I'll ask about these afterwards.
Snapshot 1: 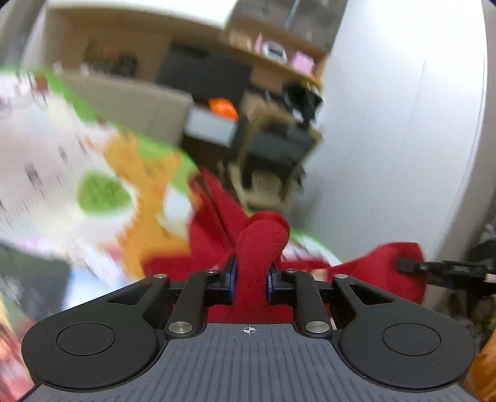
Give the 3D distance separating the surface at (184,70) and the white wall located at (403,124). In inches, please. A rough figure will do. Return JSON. {"value_in": 60}
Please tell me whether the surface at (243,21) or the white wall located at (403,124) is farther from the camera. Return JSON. {"value": "surface at (243,21)"}
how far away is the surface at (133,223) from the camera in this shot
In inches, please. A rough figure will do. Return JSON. {"value_in": 16}
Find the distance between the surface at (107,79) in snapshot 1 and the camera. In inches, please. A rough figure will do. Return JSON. {"value_in": 42}
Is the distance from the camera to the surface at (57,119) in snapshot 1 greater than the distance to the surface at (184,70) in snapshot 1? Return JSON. {"value": false}
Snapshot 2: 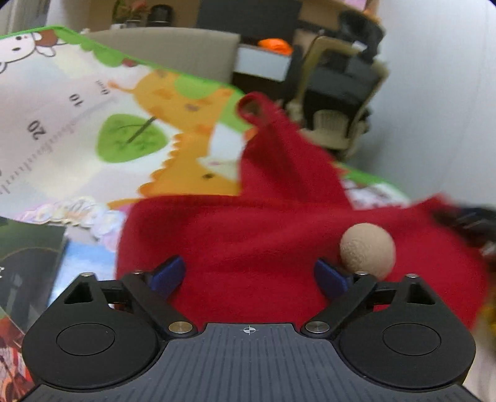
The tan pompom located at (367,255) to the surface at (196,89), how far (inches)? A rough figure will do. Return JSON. {"value_in": 24}
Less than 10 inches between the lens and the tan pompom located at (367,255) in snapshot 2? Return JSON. {"value": true}
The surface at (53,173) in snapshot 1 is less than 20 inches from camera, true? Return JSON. {"value": true}
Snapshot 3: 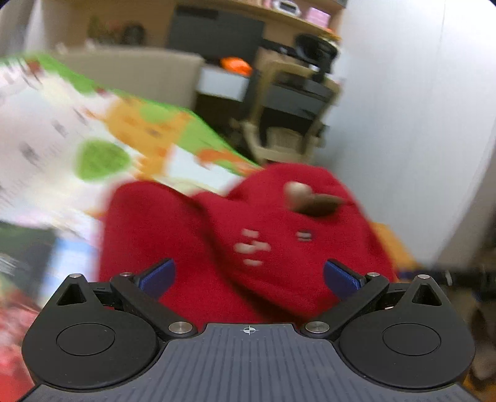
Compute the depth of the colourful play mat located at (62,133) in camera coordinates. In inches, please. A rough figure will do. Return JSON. {"value_in": 14}
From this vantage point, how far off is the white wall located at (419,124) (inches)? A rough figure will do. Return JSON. {"value_in": 30}
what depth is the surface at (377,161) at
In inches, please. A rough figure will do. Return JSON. {"value_in": 40}
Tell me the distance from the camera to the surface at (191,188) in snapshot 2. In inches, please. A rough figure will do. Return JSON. {"value_in": 12}
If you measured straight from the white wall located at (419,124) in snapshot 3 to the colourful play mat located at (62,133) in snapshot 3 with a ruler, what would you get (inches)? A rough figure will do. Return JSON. {"value_in": 48}
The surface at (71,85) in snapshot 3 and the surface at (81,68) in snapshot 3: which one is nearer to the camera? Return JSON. {"value": "surface at (71,85) in snapshot 3"}
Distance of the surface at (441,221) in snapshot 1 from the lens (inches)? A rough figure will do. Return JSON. {"value_in": 26}
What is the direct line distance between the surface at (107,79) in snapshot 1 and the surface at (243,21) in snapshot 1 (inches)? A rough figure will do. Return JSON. {"value_in": 47}
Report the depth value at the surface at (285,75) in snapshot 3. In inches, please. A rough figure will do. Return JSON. {"value_in": 37}
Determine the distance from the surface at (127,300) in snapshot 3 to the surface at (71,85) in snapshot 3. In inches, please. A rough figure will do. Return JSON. {"value_in": 26}
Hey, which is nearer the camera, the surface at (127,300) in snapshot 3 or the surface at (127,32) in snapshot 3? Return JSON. {"value": "surface at (127,300) in snapshot 3"}
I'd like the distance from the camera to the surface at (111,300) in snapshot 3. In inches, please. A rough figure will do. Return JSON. {"value_in": 3}
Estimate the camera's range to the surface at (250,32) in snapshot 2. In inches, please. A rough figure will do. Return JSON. {"value_in": 50}
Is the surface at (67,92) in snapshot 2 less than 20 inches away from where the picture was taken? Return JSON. {"value": true}
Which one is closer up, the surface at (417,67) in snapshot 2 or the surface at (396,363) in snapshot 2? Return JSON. {"value": "surface at (396,363) in snapshot 2"}
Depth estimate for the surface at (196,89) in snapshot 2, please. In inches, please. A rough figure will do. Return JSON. {"value_in": 23}
